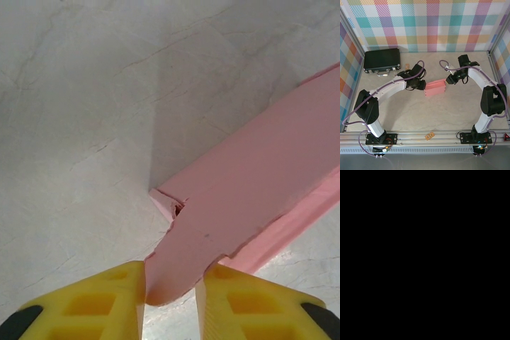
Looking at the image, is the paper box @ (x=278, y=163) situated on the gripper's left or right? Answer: That's right.
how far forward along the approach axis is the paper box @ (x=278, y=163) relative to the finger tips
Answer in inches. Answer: Looks like 0.8 in.
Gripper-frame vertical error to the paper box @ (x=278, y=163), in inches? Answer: About 1.2 in up.
